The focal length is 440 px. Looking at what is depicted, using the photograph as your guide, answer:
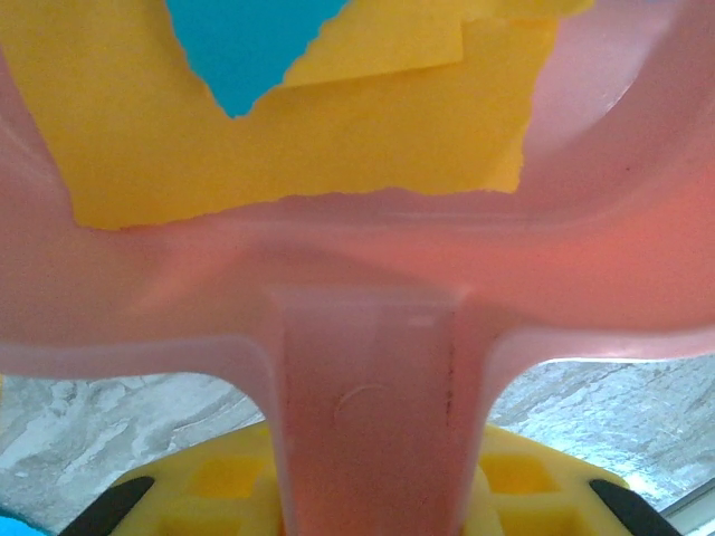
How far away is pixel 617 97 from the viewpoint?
76 millimetres

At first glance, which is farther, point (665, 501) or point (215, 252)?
point (665, 501)

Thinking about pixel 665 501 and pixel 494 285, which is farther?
pixel 665 501

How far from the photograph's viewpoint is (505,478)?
7.2cm

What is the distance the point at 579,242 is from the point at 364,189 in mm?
35

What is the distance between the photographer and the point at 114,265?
64mm

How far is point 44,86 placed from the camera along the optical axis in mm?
66

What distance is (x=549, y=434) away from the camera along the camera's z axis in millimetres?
141

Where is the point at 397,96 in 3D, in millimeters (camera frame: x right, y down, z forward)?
(5, -27, 68)

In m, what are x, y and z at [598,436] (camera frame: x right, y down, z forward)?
(0.079, 0.056, 0.146)

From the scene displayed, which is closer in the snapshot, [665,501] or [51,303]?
[51,303]

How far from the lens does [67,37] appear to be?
65 mm

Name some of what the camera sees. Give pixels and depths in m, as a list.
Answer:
- glossy dustpan (335, 257): 0.064 m

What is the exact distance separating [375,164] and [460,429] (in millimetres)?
42

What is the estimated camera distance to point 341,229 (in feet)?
0.231

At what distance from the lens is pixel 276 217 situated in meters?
0.073

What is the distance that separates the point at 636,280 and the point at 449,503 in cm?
4.0

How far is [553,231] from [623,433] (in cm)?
11.3
